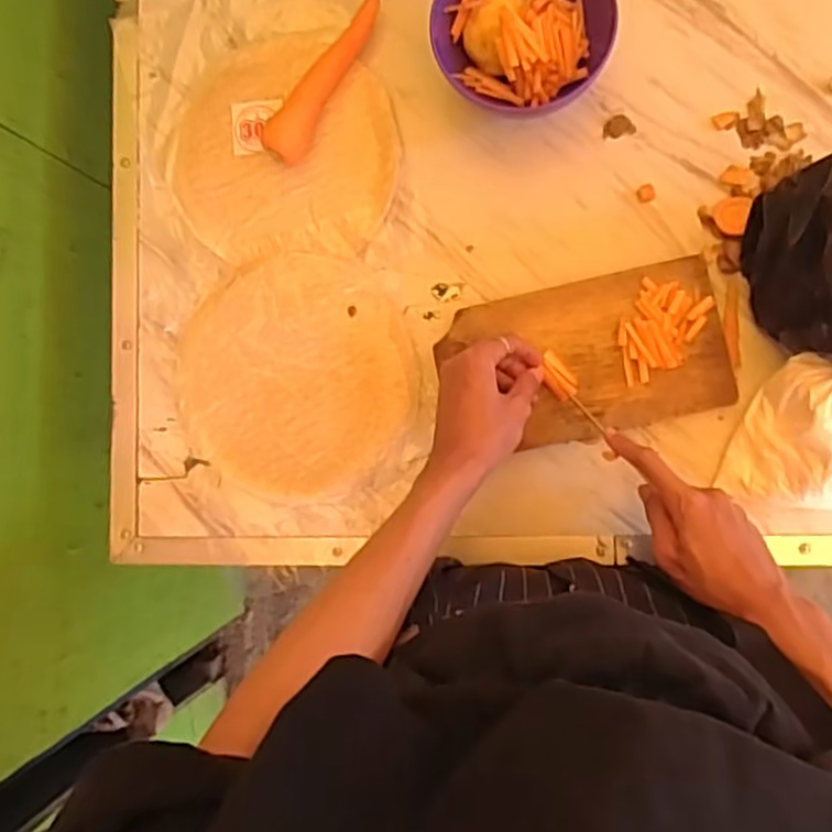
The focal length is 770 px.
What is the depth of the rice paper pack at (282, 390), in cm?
69.7
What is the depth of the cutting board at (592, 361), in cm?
66.5
